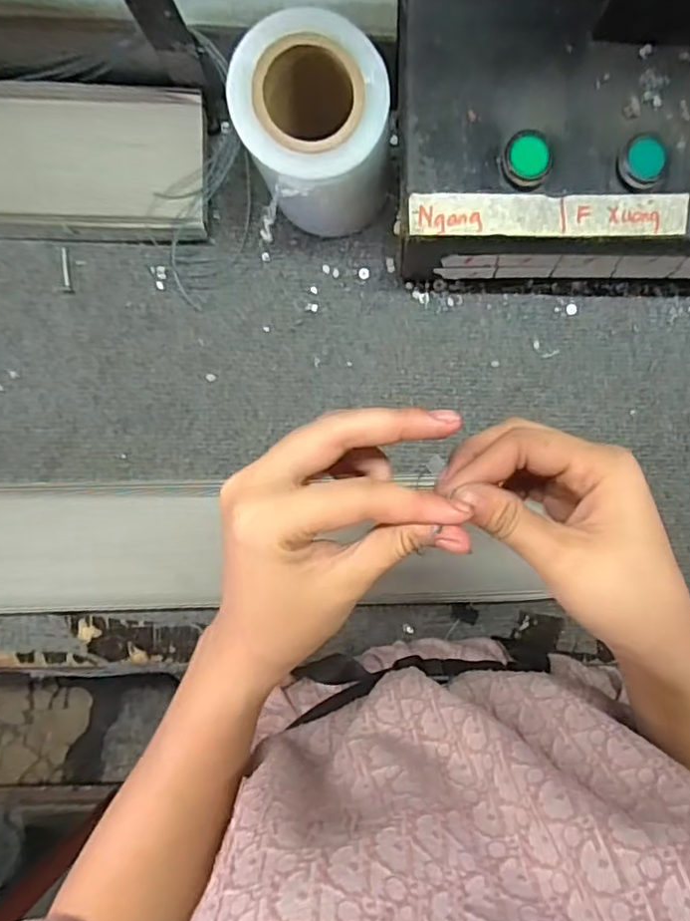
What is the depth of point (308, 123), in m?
0.333
